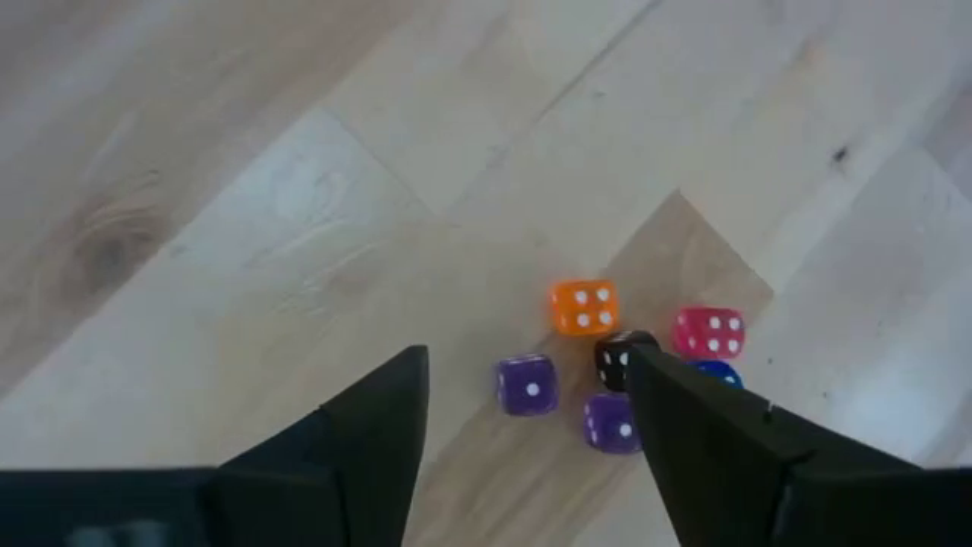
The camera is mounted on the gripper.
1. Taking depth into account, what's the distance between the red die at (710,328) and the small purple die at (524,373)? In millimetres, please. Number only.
52
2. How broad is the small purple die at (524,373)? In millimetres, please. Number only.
15
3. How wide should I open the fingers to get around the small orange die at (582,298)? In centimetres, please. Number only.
1.7
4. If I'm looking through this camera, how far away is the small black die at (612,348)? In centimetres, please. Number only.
13.0
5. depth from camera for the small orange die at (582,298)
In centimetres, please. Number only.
12.5
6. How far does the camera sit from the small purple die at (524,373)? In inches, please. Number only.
4.9
